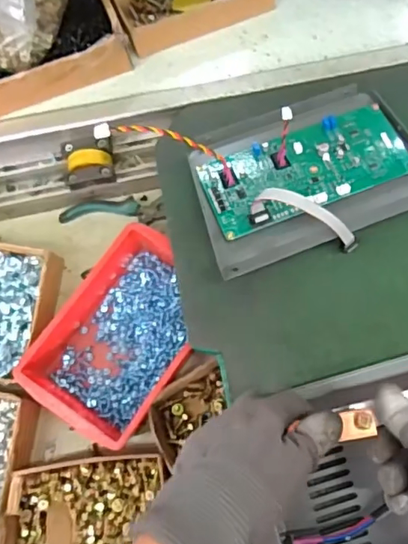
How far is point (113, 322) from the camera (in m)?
0.517
